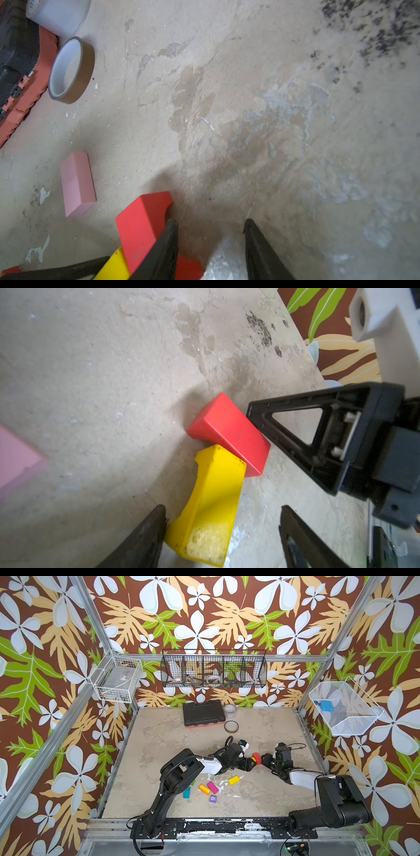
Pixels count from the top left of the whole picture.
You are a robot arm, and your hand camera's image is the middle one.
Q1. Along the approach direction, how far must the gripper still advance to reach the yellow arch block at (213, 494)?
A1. 0.2 inches.

